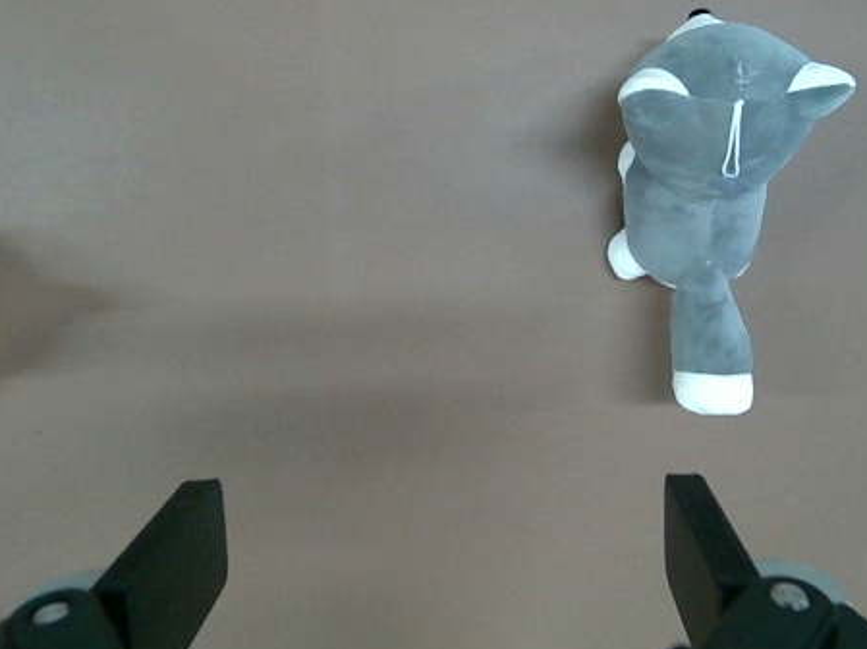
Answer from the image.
Would the gripper have to move left or right to meet the grey husky at <717, 192>?
Answer:
right
Along the gripper frame's vertical axis, how far is the grey husky at <717, 192> from where the gripper points? (Unit: cm) Positive means up.
Answer:
3.9
How far is the grey husky at <717, 192> from where the picture was taken? (Unit: cm)
Answer:
47.9
